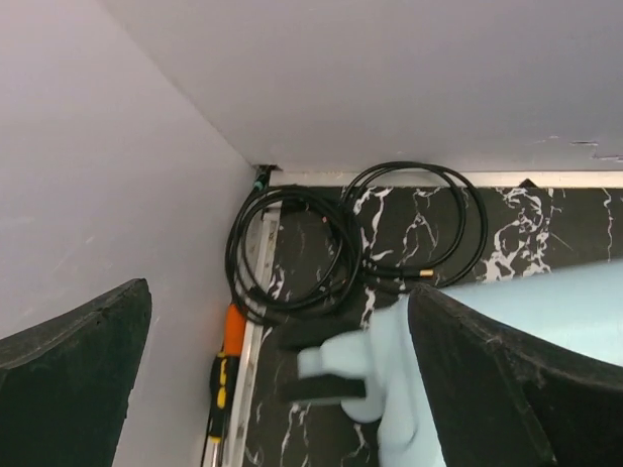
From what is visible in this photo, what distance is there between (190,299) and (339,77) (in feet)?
0.893

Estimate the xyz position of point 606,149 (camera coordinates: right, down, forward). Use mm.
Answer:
(285, -81, 437)

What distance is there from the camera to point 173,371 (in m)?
0.440

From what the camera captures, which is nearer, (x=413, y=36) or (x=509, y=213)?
(x=413, y=36)

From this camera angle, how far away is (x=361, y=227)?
501 mm

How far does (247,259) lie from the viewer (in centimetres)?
52.1

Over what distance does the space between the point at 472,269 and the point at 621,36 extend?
0.230 m

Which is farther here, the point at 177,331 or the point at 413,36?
the point at 177,331

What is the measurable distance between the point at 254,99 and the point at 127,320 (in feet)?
1.121

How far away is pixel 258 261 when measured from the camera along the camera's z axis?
20.52 inches

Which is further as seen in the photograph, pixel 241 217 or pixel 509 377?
pixel 241 217

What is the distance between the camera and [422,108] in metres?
0.412

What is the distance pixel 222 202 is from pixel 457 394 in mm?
440

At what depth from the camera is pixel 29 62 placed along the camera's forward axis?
26.0cm

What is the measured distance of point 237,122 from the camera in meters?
0.472

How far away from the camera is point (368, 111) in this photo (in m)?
0.426

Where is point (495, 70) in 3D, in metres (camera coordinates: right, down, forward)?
(0.146, -0.130, 0.356)

